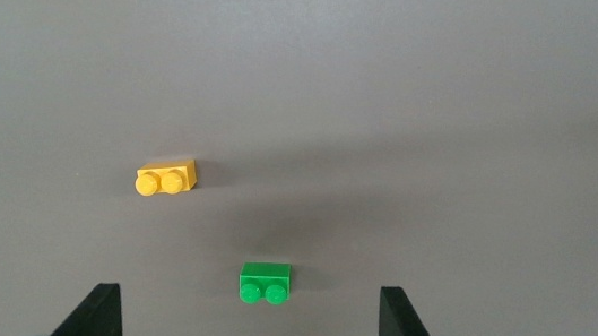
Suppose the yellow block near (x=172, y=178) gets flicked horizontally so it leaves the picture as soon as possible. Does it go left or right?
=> left
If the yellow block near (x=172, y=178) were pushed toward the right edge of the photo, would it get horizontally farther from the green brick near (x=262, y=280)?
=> no
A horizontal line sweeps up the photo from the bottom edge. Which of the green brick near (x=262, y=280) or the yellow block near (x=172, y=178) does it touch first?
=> the green brick
